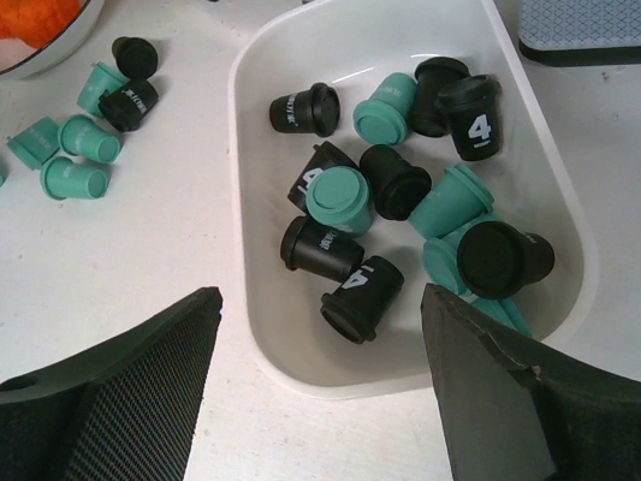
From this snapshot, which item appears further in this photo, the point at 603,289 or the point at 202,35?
the point at 202,35

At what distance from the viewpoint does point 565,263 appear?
214 mm

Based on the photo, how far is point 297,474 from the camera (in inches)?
10.05

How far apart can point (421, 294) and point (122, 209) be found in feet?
0.801

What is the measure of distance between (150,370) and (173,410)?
1.9 centimetres

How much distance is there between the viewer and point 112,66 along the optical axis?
45.2 centimetres

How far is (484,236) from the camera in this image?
0.218 m

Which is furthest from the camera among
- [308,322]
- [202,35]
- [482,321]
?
[202,35]

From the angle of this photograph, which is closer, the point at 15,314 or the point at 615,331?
the point at 615,331

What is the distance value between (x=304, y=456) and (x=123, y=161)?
278 millimetres

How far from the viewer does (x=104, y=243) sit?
36.4 cm

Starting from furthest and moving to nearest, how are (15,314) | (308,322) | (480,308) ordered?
(15,314), (308,322), (480,308)

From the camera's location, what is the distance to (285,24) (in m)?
0.312

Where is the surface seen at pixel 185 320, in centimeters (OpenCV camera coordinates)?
(-3.3, 2.0, 11.7)

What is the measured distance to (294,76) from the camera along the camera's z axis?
1.133 feet

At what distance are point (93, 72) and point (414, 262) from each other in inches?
12.75

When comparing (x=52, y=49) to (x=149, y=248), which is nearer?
(x=149, y=248)

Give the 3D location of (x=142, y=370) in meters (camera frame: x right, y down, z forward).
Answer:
(-0.034, 0.025, 0.089)

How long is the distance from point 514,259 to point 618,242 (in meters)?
0.090

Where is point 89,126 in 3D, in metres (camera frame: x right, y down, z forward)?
(-0.189, -0.093, 0.385)

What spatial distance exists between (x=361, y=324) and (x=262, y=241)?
7.8 cm

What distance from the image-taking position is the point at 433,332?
13.6 centimetres

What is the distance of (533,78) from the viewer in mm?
307
